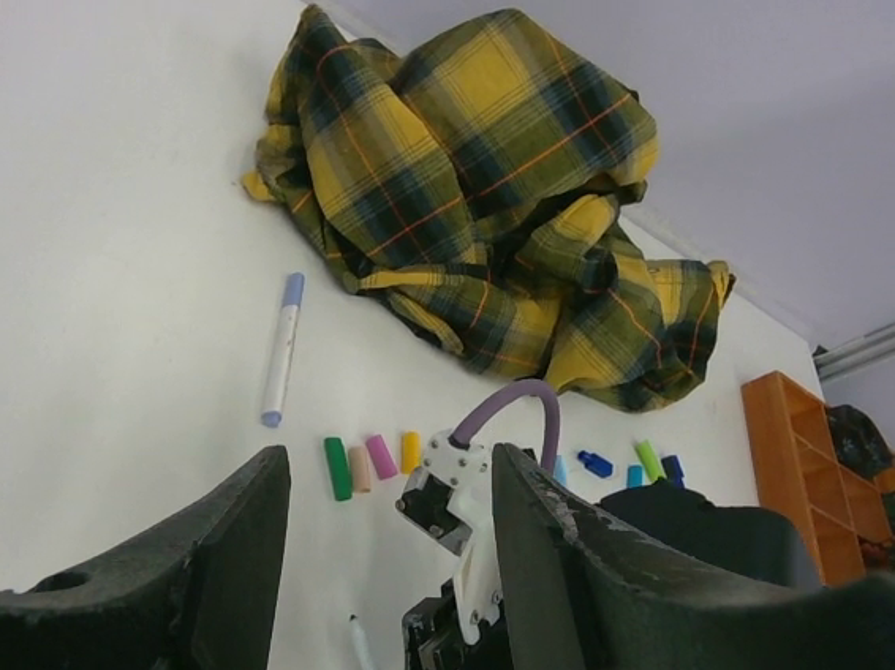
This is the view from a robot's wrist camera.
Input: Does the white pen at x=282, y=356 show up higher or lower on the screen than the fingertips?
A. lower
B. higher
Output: B
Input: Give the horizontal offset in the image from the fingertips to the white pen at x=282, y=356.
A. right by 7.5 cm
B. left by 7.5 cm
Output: B
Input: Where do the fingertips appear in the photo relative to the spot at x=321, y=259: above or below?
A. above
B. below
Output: B
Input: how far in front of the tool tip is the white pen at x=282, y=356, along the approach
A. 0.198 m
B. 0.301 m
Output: A
